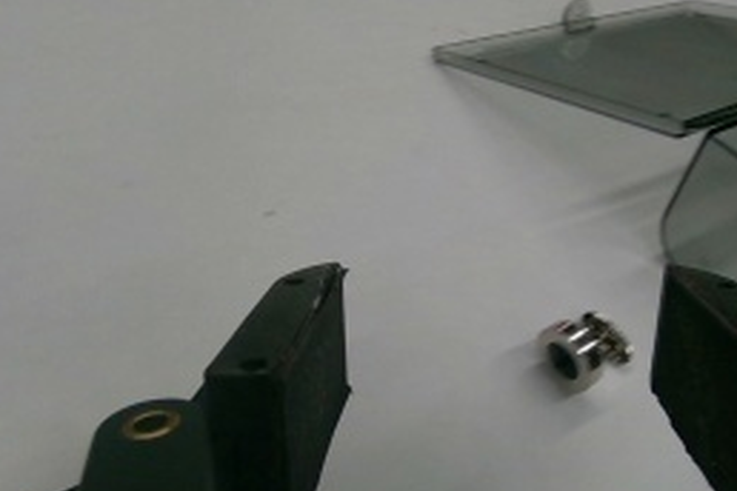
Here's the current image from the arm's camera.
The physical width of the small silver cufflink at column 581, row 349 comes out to 2 centimetres.
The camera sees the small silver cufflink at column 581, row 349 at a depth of 15 centimetres.
